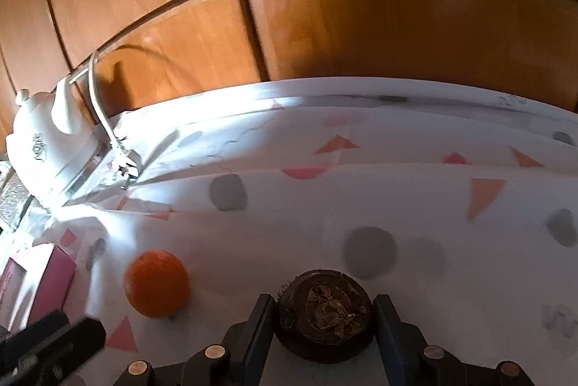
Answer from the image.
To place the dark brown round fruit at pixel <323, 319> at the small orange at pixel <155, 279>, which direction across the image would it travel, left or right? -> left
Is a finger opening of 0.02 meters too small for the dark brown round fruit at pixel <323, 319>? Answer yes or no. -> yes
